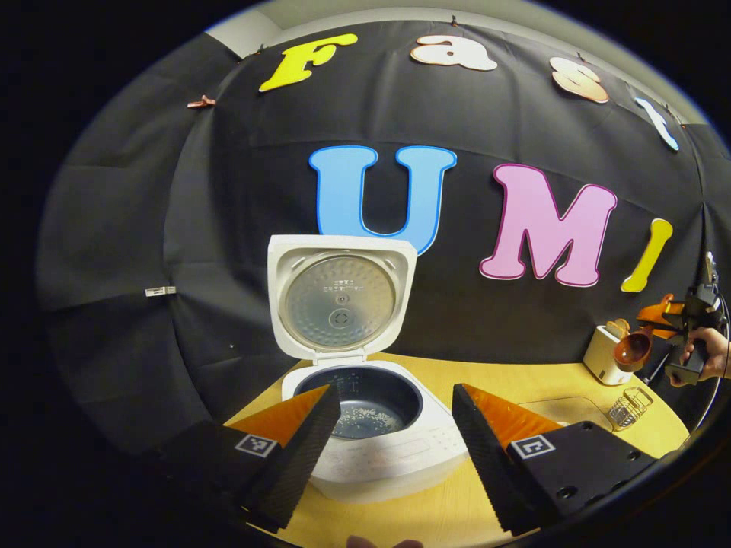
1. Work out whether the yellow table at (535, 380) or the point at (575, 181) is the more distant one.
the yellow table at (535, 380)
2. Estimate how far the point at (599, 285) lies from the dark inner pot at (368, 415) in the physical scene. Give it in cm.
66.2 cm
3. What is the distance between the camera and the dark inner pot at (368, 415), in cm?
38.7 cm
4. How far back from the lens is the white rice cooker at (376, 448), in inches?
7.6 in
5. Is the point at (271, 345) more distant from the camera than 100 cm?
no
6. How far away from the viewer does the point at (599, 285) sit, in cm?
41.3 cm
